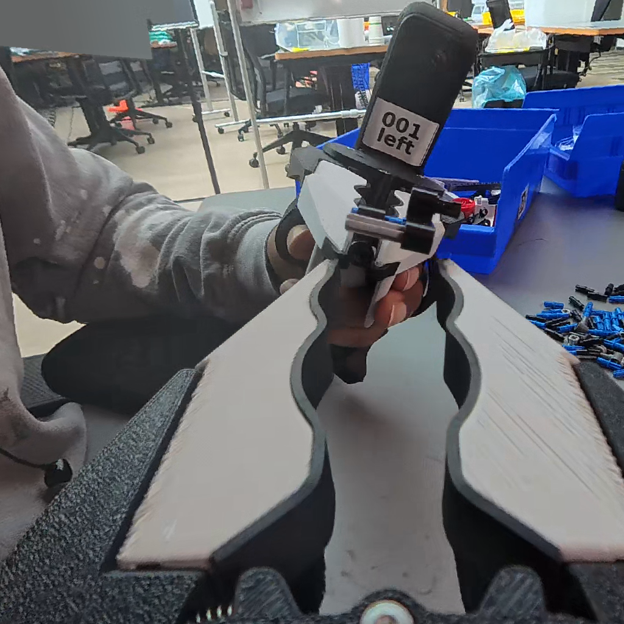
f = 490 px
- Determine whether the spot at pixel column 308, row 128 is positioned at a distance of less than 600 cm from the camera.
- Yep
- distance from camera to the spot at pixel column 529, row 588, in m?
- 0.055 m
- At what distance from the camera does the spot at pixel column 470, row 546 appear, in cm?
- 7.1 cm
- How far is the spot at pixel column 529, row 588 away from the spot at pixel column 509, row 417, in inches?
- 1.1 in
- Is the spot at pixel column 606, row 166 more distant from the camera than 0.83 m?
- Nope
